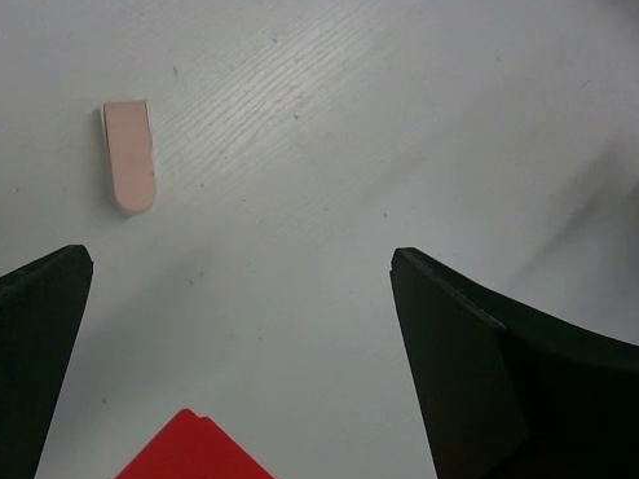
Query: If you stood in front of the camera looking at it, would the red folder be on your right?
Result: Yes
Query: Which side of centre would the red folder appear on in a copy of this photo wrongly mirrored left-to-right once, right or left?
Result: Right
